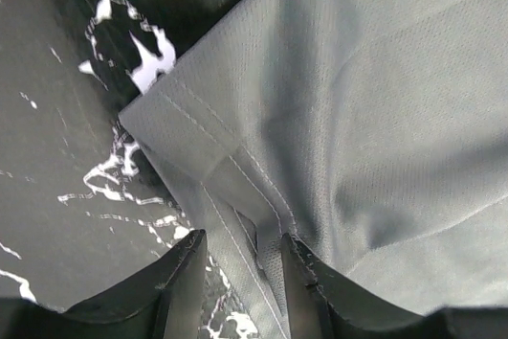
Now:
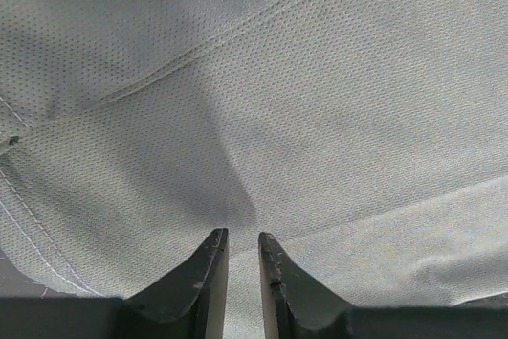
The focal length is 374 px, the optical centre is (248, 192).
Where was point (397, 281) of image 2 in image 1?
hidden
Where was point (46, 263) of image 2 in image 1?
hidden
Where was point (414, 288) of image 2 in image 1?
hidden
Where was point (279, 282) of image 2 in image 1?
on the gripper
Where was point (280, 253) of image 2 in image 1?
on the gripper
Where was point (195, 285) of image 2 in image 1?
on the gripper
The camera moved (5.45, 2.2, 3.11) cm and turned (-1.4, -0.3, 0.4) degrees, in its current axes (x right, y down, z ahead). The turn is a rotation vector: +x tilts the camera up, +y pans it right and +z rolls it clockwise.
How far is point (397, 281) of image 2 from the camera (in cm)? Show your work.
Same point in image 1: hidden, so can't triangulate
Estimated depth: about 20.2 cm
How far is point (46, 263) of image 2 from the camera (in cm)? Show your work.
Same point in image 1: hidden, so can't triangulate
Estimated depth: about 15.7 cm
